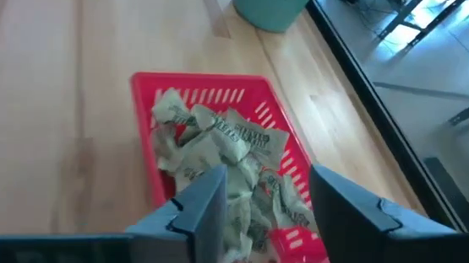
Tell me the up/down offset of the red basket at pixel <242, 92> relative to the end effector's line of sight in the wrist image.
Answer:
0.5 centimeters up
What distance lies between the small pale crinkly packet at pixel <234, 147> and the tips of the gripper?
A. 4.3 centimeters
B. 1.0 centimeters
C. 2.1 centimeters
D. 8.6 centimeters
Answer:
D. 8.6 centimeters
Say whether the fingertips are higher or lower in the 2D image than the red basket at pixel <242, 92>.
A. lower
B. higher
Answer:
A. lower
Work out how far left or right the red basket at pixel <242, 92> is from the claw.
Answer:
1.6 centimeters left
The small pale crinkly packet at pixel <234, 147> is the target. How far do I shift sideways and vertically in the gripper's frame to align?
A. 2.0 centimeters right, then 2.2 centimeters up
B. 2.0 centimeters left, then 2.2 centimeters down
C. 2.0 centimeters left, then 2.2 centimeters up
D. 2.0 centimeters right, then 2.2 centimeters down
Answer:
B. 2.0 centimeters left, then 2.2 centimeters down
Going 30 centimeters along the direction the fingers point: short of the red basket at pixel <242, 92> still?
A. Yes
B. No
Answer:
B. No
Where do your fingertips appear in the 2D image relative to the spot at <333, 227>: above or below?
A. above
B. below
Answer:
A. above
